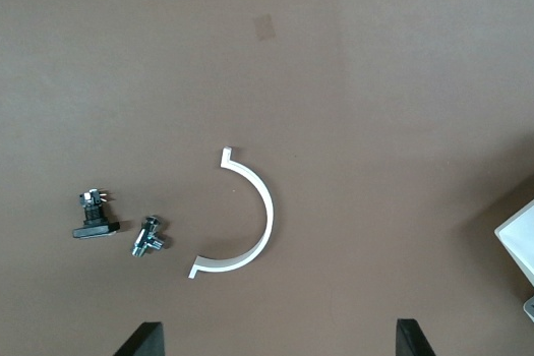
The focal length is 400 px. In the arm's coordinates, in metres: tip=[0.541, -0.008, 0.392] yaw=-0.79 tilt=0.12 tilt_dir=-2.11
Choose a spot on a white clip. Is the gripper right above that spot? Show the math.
White clip: at (208, 264)
Where the gripper would land: (291, 165)
Offset right in the image ~ -0.125 m
Offset up in the image ~ -0.140 m
Image right, in the arm's axes = (cos(yaw), sin(yaw)) = (cos(-0.79), sin(-0.79)) = (0.704, -0.710)
Image up, in the arm's axes = (-sin(yaw), cos(yaw)) = (0.710, 0.704)
Move = offset right * image right + offset up * image up = -0.125 * (0.704, -0.710) + (-0.140) * (0.710, 0.704) = (-0.187, -0.010) m
Goal = tip + move = (0.541, -0.008) + (-0.187, -0.010) = (0.354, -0.018) m
Distance to move = sqrt((-0.187)**2 + (-0.010)**2) = 0.187 m
Lined up (within 0.02 m)? 0.187 >= 0.02, so no
